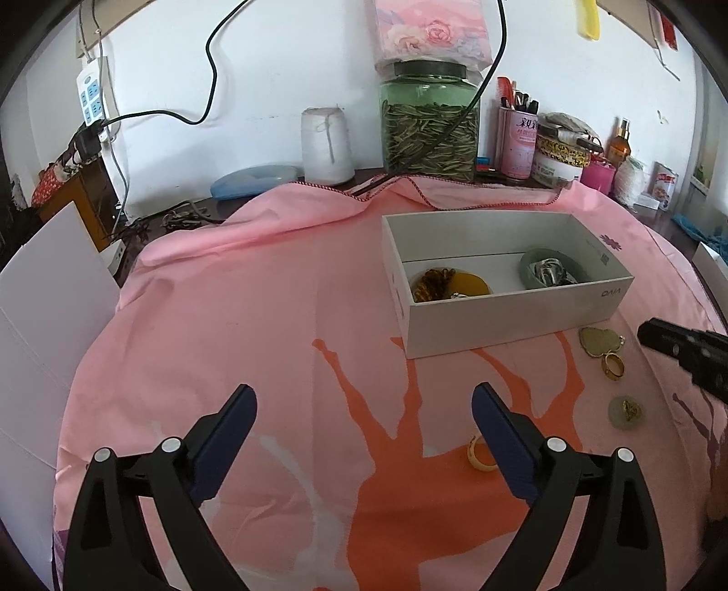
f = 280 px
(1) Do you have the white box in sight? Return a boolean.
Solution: true
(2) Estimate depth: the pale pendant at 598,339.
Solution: around 15.7 cm
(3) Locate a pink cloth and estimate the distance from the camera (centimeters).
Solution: 255,290, 22.0 cm
